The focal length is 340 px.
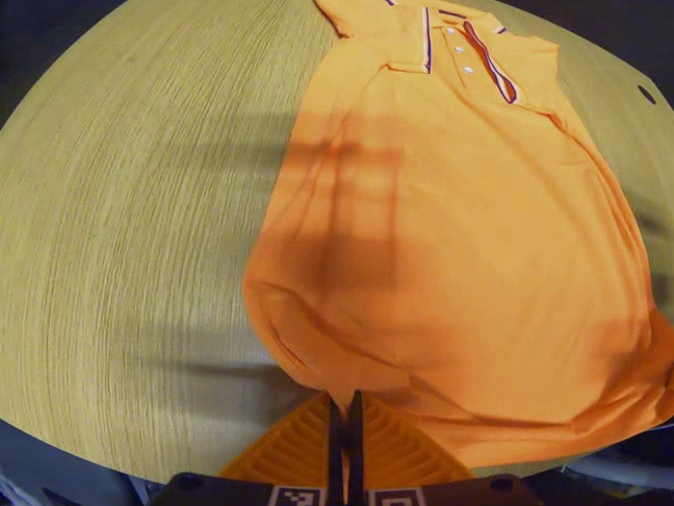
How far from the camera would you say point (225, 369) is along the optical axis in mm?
182

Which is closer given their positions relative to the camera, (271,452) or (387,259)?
(271,452)

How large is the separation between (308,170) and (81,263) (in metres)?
0.18

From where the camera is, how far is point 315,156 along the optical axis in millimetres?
225

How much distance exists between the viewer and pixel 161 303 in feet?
0.62

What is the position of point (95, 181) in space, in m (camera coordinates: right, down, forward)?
(-0.196, -0.066, 0.212)

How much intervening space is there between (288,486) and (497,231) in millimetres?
217

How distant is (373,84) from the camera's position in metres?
0.26

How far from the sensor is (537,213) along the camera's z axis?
0.744ft

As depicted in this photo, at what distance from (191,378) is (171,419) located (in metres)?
0.04

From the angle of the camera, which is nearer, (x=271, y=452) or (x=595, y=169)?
(x=271, y=452)

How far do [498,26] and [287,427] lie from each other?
55.0 cm

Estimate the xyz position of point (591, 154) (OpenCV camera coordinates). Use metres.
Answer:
(0.263, -0.118, 0.257)

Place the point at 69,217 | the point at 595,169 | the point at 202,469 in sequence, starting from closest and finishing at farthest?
the point at 202,469 < the point at 69,217 < the point at 595,169

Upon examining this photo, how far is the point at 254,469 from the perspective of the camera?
0.08 meters

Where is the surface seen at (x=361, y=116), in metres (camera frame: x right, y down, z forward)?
(0.019, -0.123, 0.243)

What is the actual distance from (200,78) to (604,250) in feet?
1.33

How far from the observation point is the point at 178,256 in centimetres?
20.0

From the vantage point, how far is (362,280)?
0.20 meters

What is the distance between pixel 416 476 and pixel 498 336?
141 millimetres

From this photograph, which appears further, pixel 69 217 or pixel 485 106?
pixel 485 106

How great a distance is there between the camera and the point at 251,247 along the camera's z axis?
206 millimetres

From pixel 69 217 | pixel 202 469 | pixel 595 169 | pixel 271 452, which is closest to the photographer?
pixel 271 452
